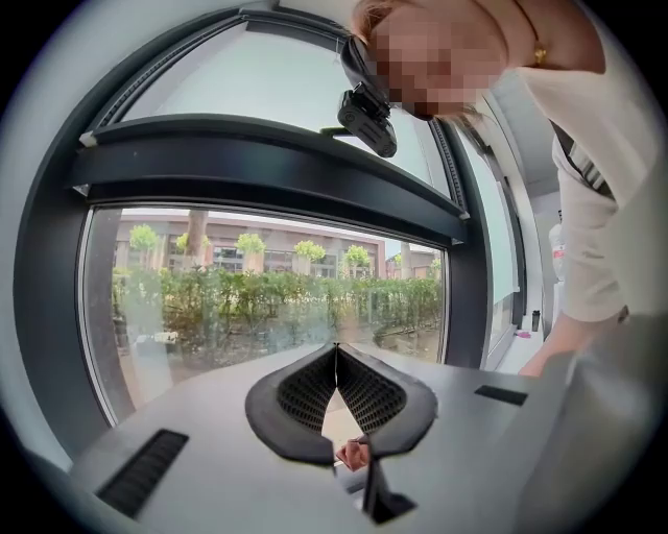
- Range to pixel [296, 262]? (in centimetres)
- 27.1 centimetres
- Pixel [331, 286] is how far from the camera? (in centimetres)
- 29.6 centimetres
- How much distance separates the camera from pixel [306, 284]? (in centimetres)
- 27.7 centimetres
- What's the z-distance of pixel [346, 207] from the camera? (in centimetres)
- 25.0 centimetres
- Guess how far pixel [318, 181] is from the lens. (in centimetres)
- 19.0 centimetres
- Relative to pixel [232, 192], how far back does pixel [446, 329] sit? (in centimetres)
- 23.6 centimetres
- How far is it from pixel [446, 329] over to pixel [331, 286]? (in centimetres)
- 40.9 centimetres
